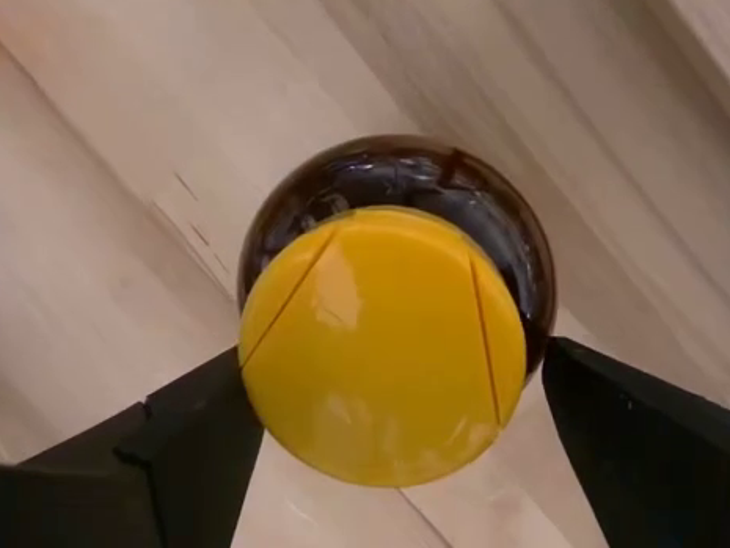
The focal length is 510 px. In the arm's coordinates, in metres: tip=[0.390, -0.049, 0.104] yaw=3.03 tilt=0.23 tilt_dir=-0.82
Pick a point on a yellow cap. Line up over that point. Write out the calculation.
Yellow cap: pixel (385, 344)
Where the gripper would land: (415, 355)
Gap right in the picture ≈ -0.002 m
Gap up in the picture ≈ 0.013 m
Picture right, in the arm's axes = (cos(yaw), sin(yaw)) = (cos(3.03), sin(3.03)) = (-0.994, 0.111)
Picture up, in the arm's axes = (-sin(yaw), cos(yaw)) = (-0.111, -0.994)
Move = gap right * picture right + gap up * picture up = -0.002 * (-0.994, 0.111) + 0.013 * (-0.111, -0.994) = (0.001, -0.013) m
Goal = tip + move = (0.390, -0.049) + (0.001, -0.013) = (0.391, -0.062) m
Distance to move = sqrt(0.001^2 + (-0.013)^2) = 0.013 m
Already lined up (within 0.02 m)? 0.013 < 0.02, so yes
